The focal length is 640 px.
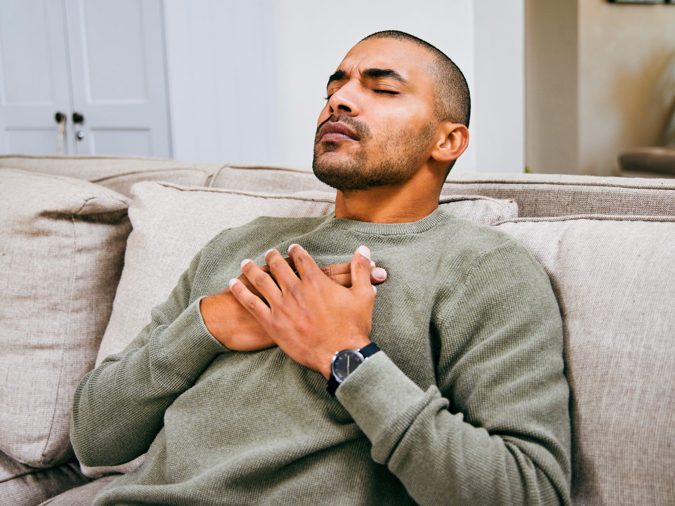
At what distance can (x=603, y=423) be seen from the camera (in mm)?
764

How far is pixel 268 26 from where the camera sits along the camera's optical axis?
2.92 meters

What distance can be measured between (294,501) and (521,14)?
2283 mm

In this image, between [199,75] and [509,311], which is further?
[199,75]

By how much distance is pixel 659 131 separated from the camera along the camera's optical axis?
5.19 m

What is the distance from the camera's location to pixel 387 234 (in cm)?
97

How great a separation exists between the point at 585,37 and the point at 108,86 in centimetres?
325

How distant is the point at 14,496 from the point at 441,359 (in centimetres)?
88

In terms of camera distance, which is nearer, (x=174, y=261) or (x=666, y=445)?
(x=666, y=445)

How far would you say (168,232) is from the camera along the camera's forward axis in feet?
4.03

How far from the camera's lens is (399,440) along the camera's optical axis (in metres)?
0.69

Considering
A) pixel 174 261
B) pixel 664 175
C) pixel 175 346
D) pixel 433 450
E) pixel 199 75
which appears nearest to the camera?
pixel 433 450

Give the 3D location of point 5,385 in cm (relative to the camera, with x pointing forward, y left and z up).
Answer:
(122, 64, -26)

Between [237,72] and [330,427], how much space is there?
93.5 inches

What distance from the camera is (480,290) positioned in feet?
2.71

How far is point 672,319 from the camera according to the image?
2.48 ft

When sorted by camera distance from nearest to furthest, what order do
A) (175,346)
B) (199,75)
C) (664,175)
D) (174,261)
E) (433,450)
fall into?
(433,450) < (175,346) < (174,261) < (199,75) < (664,175)

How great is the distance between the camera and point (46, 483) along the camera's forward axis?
48.6 inches

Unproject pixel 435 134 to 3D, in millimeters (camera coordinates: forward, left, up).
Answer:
(1034, -158, 191)

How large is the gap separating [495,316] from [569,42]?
427cm

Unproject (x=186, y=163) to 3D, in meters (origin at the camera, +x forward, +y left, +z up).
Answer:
(1.66, 0.40, 0.23)

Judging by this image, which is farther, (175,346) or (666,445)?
(175,346)

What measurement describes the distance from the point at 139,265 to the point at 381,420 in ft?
2.32
